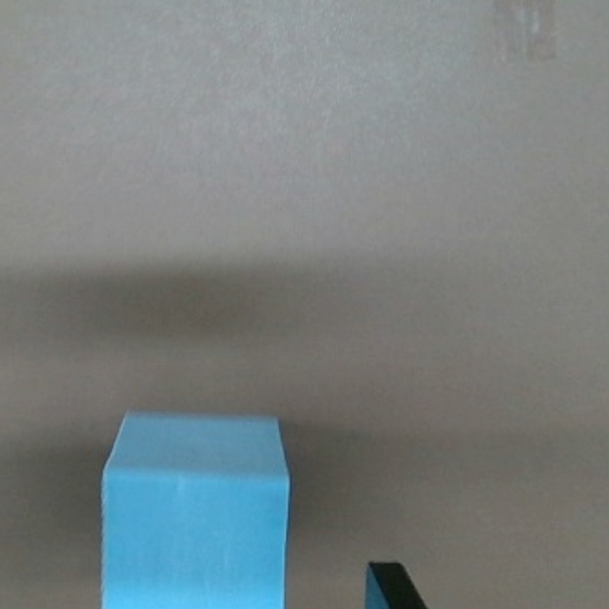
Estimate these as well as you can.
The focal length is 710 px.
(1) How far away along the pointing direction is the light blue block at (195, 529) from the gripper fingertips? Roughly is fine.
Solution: Roughly 6 cm ahead of the tips.
